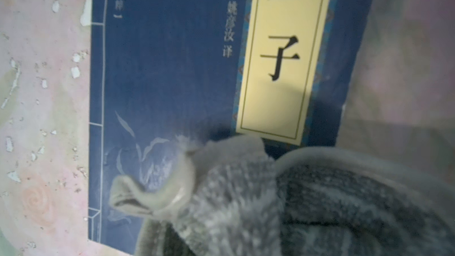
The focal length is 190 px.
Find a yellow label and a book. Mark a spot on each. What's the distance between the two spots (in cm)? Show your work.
Yellow label: at (289, 4), depth ≈ 8.1 cm
Book: at (221, 56), depth ≈ 9.1 cm
Difference across the image ≈ 3.4 cm
Depth difference = 9.1 - 8.1 = 1.0 cm
Straight-line distance = √(difference across the image² + depth difference²) = √(3.4² + 1.0²) = 3.5 cm
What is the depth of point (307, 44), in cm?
8.1
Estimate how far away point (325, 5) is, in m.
0.078
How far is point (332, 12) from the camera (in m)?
0.078
